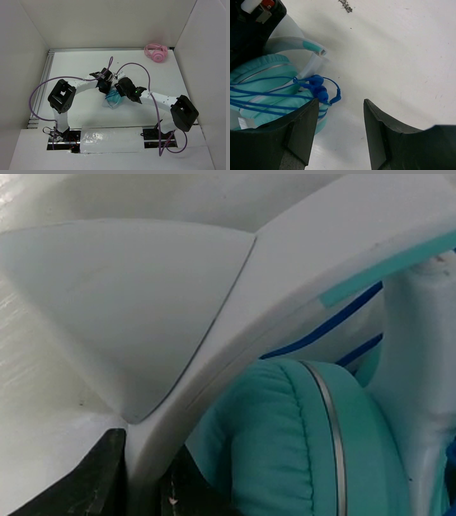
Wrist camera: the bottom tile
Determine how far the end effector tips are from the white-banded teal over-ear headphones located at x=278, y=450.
roughly 2 inches
